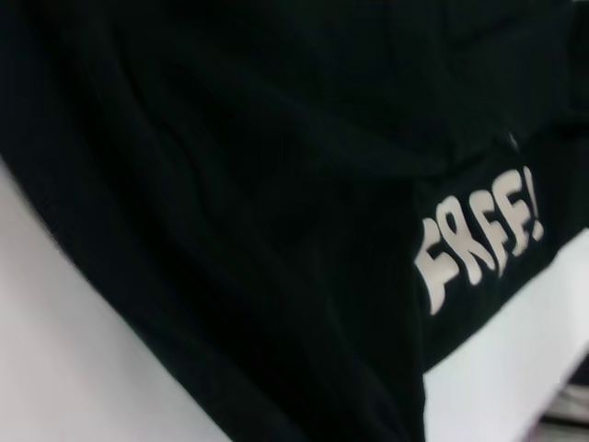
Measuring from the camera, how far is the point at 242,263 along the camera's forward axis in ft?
0.695

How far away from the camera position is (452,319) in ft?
1.034

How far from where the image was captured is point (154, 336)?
0.196m

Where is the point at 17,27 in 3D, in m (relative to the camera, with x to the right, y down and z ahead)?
(-0.083, -0.061, 0.175)

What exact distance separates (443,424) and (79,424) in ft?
0.666

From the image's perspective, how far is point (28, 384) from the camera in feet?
0.561

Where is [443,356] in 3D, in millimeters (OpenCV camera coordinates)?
(85, 73, 309)

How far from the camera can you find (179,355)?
20.1 cm

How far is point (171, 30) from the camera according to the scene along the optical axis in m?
0.209

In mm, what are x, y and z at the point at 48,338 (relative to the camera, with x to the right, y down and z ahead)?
(-75, 36, 176)

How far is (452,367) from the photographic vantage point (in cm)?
32.0

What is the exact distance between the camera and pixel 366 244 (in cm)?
27.1

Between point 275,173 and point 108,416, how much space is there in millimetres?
112

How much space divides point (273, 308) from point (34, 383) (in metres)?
0.086

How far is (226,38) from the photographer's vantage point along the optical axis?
23.0cm
